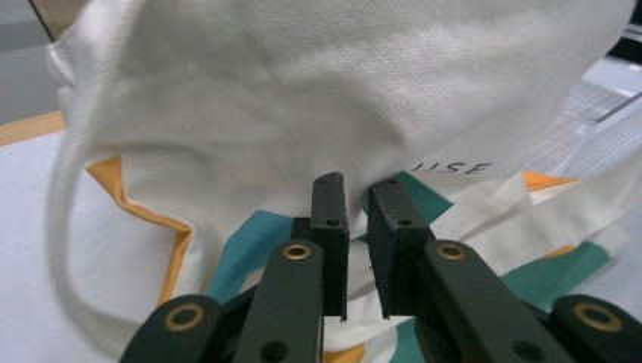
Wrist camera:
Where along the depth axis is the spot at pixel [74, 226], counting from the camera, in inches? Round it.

11in

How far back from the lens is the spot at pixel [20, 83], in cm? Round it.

111cm

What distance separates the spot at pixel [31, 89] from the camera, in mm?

1137mm

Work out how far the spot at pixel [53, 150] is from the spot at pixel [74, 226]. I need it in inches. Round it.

5in

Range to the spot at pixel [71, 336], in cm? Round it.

20cm

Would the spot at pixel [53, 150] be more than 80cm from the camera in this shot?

no

